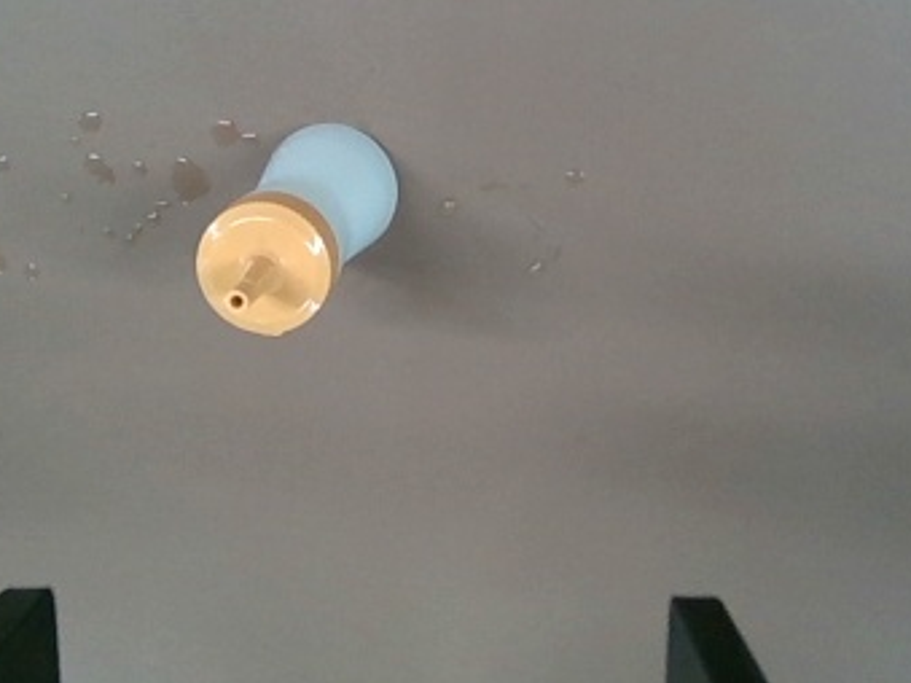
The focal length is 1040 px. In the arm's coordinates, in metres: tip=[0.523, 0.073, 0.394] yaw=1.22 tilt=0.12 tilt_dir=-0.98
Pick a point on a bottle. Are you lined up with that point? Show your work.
Bottle: pixel (286, 232)
Where the gripper would land: (466, 189)
Offset right in the image ≈ -0.063 m
Offset up in the image ≈ 0.011 m, ignoring height (the point only appears below the landing spot because of the viewpoint)
Image right, in the arm's axes = (cos(yaw), sin(yaw)) = (cos(1.22), sin(1.22)) = (0.344, 0.939)
Image up, in the arm's axes = (-sin(yaw), cos(yaw)) = (-0.939, 0.344)
Move = offset right × image right + offset up × image up = -0.063 × (0.344, 0.939) + 0.011 × (-0.939, 0.344) = (-0.032, -0.055) m
New position = tip + move = (0.523, 0.073) + (-0.032, -0.055) = (0.491, 0.018) m
Length of the move = √((-0.032)² + (-0.055)²) = 0.064 m
Lined up (within 0.02 m)? 0.064 ≥ 0.02, so no
